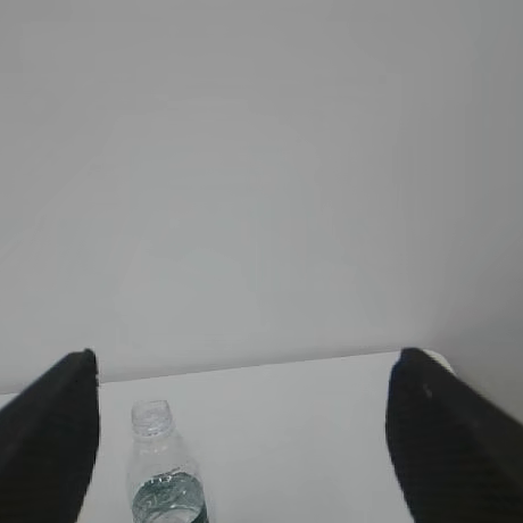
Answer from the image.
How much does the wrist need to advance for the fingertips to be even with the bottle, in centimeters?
22.5
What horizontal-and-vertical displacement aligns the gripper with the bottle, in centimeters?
left: 5.4 and down: 26.6
